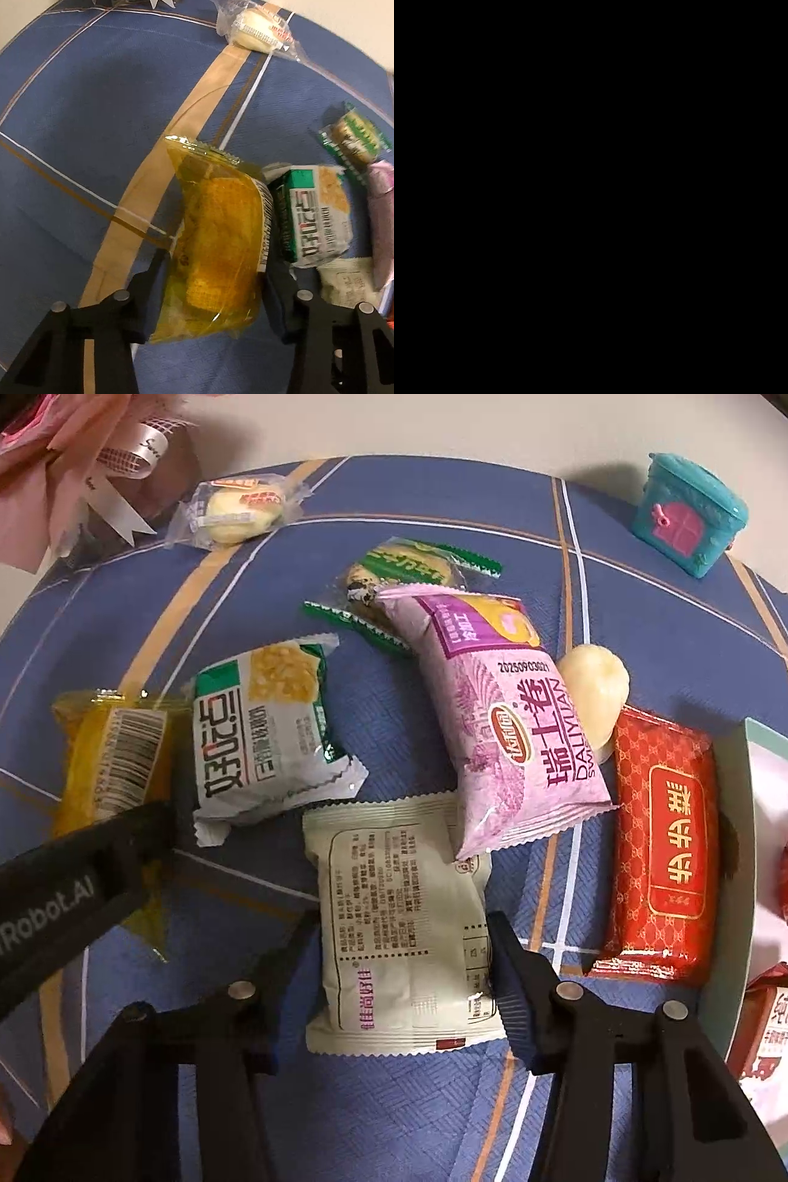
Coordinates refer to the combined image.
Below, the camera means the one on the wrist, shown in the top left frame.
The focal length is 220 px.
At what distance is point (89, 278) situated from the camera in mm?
126

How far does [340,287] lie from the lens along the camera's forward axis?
0.391ft

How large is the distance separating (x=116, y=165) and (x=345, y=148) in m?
0.18

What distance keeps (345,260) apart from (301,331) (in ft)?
0.35

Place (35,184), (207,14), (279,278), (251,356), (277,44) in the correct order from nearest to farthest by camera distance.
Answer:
(279,278) < (251,356) < (35,184) < (277,44) < (207,14)

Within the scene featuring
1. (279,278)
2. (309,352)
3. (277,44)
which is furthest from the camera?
(277,44)

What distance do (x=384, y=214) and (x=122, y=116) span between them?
0.722 feet

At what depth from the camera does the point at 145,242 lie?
0.13m

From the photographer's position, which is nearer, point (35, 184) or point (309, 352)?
point (309, 352)

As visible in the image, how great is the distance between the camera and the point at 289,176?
12.4 cm

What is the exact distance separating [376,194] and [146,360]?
0.690ft

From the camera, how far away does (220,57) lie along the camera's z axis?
17.9 centimetres

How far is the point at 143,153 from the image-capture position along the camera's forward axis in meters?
0.15

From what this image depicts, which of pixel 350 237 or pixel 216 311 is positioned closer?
pixel 216 311

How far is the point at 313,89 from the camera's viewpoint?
176 millimetres

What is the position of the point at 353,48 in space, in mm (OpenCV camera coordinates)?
(245, -242, 215)

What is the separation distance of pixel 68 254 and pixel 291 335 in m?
0.14

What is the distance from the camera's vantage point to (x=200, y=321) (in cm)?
9.2

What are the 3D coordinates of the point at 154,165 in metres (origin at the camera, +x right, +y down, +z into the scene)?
(-0.030, -0.022, 0.147)

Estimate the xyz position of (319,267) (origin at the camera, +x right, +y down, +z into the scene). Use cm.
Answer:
(8.7, 5.0, 13.1)

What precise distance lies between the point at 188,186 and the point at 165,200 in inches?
1.31

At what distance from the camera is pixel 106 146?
149mm
